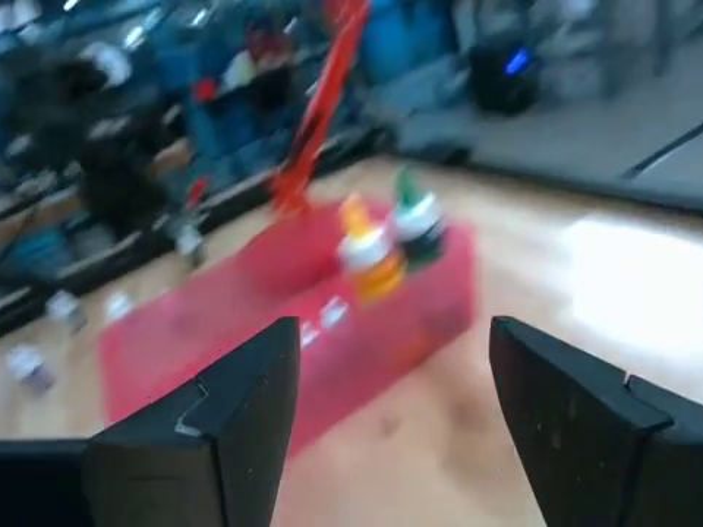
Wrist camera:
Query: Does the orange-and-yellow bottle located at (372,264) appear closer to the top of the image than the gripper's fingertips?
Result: Yes.
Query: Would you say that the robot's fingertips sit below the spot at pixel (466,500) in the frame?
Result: No.
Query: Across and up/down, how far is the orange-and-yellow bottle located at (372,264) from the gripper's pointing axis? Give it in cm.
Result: 0.3 cm to the left; 4.7 cm down.
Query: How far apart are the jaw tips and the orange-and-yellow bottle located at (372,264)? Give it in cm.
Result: About 18.3 cm.
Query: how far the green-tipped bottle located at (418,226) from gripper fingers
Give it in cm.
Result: About 19.1 cm.
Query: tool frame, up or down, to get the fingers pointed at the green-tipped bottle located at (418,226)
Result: Down.
